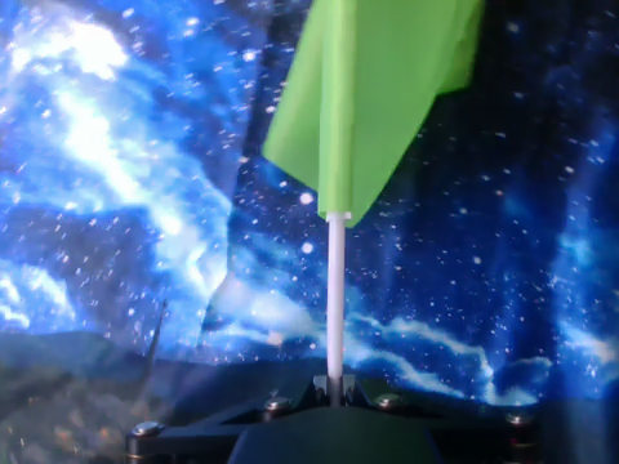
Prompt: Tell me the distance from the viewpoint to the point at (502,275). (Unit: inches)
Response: 17 inches.

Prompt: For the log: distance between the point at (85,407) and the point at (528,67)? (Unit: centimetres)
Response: 44 centimetres.

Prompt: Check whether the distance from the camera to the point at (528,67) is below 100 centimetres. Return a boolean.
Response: True

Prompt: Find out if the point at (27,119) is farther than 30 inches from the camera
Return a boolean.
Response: False

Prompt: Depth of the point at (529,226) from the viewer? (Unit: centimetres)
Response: 42 centimetres.

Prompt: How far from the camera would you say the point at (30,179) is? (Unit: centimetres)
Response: 49 centimetres.

